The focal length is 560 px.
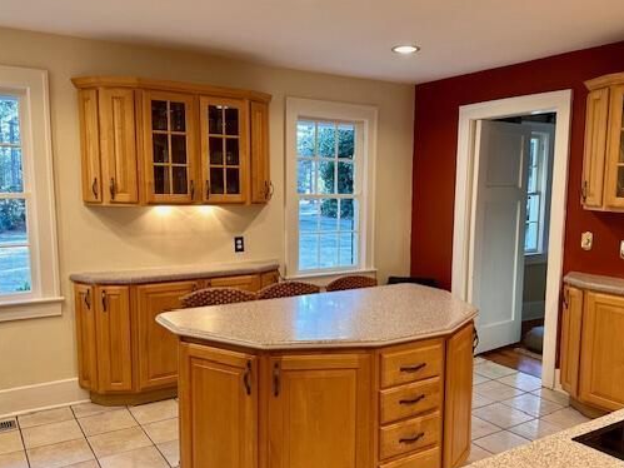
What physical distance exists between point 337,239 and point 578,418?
244 centimetres

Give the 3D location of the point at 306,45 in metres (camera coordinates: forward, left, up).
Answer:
(3.91, 0.03, 1.28)

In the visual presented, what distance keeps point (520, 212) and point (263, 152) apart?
2565mm

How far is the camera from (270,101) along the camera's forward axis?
178 inches

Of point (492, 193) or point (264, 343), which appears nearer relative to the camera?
point (264, 343)

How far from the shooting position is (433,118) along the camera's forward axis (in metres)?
5.15

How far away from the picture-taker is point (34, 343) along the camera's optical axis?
3786mm

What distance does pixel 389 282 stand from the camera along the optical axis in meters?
5.17

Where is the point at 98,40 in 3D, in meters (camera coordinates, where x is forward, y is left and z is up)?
(3.88, 1.42, 1.28)

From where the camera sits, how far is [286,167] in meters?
4.69

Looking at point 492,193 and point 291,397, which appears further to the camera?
point 492,193

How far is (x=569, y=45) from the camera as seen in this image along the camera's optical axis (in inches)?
149

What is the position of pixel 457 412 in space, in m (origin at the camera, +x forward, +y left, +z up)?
(2.62, -0.69, -0.85)

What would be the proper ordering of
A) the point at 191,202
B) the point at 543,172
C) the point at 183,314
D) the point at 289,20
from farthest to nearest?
the point at 543,172
the point at 191,202
the point at 289,20
the point at 183,314

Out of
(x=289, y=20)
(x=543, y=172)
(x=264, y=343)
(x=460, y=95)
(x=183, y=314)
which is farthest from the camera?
(x=543, y=172)

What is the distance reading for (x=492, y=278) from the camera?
5.08m

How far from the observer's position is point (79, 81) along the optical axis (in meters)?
3.75

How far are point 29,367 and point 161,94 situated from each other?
2014mm

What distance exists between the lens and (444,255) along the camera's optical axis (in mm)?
5094

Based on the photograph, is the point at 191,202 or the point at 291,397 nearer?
the point at 291,397

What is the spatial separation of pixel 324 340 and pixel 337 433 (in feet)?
1.31

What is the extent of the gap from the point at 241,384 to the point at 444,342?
90cm

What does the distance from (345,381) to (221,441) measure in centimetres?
59
